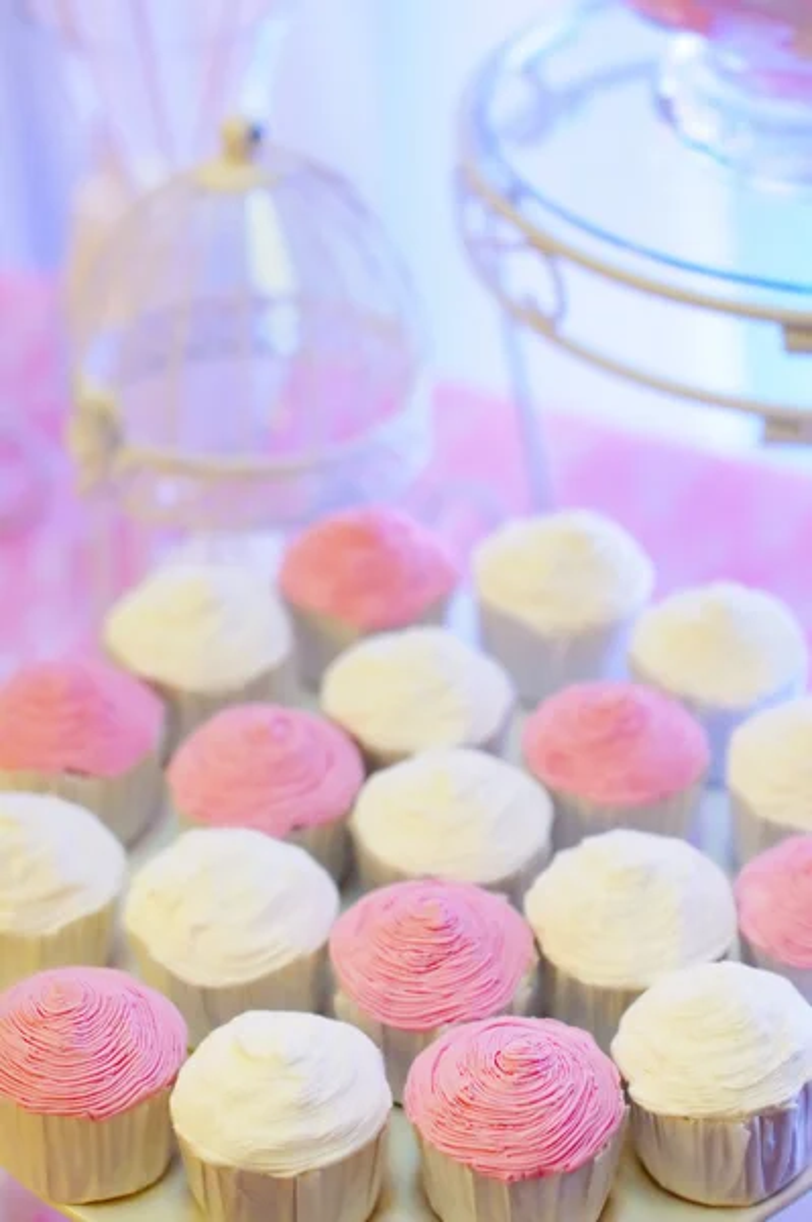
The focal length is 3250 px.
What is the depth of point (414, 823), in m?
1.178
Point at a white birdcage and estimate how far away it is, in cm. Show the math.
Pixel: (247, 355)
Endpoints: (194, 542), (296, 155)
Span in pixels = √((296 - 194)² + (542 - 155)²) = 400 px
Physical span ≈ 19.4 cm
Distance = focal length × physical span / span in pixels = 3250 × 19.4 / 400 = 157.6 cm
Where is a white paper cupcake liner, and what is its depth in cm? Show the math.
Pixel: (420, 1039)
Endpoints: (373, 1041), (538, 998)
Span in pixels = √((538 - 373)² + (1041 - 998)²) = 171 px
Physical span ≈ 5.8 cm
Distance = focal length × physical span / span in pixels = 3250 × 5.8 / 171 = 110.2 cm
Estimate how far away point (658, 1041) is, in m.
1.068
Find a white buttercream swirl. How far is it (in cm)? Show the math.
Pixel: (281, 1094)
Endpoints: (171, 1104), (385, 1082)
Span in pixels = √((385 - 171)² + (1104 - 1082)²) = 215 px
Physical span ≈ 7.0 cm
Distance = focal length × physical span / span in pixels = 3250 × 7.0 / 215 = 105.8 cm
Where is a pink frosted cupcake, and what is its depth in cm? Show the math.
Pixel: (428, 966)
Endpoints: (334, 998), (530, 933)
Span in pixels = √((530 - 334)² + (998 - 933)²) = 206 px
Physical span ≈ 7.0 cm
Distance = focal length × physical span / span in pixels = 3250 × 7.0 / 206 = 110.4 cm
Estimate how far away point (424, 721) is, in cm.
125.3
